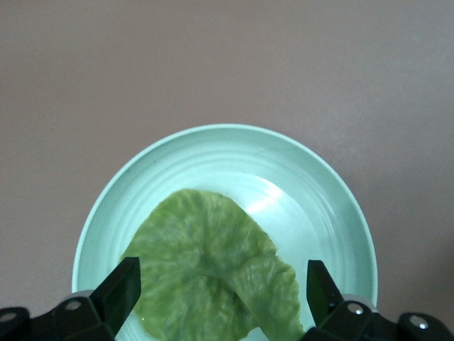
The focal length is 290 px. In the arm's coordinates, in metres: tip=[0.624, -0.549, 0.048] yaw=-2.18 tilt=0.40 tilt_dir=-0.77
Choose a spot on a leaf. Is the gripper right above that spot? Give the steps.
Leaf: pixel (210, 269)
Going straight down, the gripper lands at: (223, 271)
Gap right in the picture ≈ -0.008 m
Gap up in the picture ≈ 0.001 m
Picture right, in the arm's axes = (cos(yaw), sin(yaw)) = (cos(-2.18), sin(-2.18)) = (-0.572, -0.820)
Picture up, in the arm's axes = (-sin(yaw), cos(yaw)) = (0.820, -0.572)
Move = gap right × picture right + gap up × picture up = -0.008 × (-0.572, -0.820) + 0.001 × (0.820, -0.572) = (0.005, 0.006) m
Goal = tip + move = (0.624, -0.549) + (0.005, 0.006) = (0.629, -0.543) m
Distance to move = √(0.005² + 0.006²) = 0.008 m
Lined up (within 0.02 m)? 0.008 < 0.02, so yes
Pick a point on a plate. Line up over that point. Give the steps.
Plate: pixel (225, 157)
Going straight down, the gripper lands at: (223, 271)
Gap right in the picture ≈ 0.002 m
Gap up in the picture ≈ 0.083 m
Picture right, in the arm's axes = (cos(yaw), sin(yaw)) = (cos(-2.18), sin(-2.18)) = (-0.572, -0.820)
Picture up, in the arm's axes = (-sin(yaw), cos(yaw)) = (0.820, -0.572)
Move = gap right × picture right + gap up × picture up = 0.002 × (-0.572, -0.820) + 0.083 × (0.820, -0.572) = (0.067, -0.049) m
Goal = tip + move = (0.624, -0.549) + (0.067, -0.049) = (0.691, -0.598) m
Distance to move = √(0.067² + (-0.049)²) = 0.083 m
Lined up before the move (within 0.02 m)? 0.083 ≥ 0.02, so no
